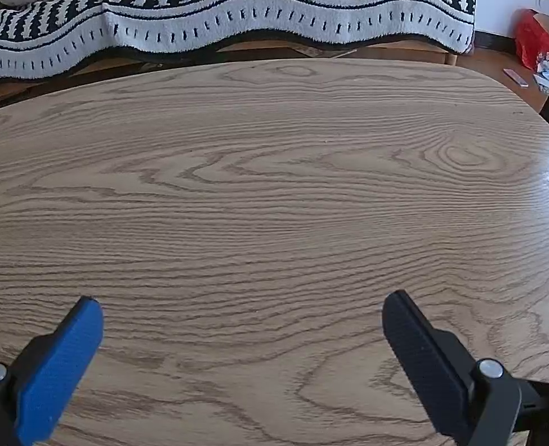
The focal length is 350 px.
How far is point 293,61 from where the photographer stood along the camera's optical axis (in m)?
0.41

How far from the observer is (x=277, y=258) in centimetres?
23.0

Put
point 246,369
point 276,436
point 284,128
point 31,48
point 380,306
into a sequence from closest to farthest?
point 276,436, point 246,369, point 380,306, point 284,128, point 31,48

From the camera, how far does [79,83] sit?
32.25 inches

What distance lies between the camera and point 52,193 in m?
0.27

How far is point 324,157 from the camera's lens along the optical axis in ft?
0.96

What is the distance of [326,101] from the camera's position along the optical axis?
0.35 meters

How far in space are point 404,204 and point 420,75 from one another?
24.2 centimetres

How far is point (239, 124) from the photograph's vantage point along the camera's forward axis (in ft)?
1.06

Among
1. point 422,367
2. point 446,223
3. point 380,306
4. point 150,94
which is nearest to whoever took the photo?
point 422,367

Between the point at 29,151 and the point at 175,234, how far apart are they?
23.5 centimetres

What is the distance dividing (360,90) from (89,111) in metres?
0.32

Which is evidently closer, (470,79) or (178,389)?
(178,389)

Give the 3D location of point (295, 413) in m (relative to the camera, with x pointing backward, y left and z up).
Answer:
(-0.167, -0.013, -0.103)

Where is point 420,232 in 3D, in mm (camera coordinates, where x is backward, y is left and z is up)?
(-241, -109, -8)

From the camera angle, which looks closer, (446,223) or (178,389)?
(178,389)

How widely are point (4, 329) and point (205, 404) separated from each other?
160 mm

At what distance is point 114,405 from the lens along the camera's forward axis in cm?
16.4

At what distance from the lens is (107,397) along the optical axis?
167 millimetres

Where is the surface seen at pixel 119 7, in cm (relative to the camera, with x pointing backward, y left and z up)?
(-69.0, 38.7, 54.9)

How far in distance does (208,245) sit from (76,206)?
0.13 m

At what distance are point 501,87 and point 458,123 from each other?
16.6cm

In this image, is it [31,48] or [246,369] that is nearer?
[246,369]
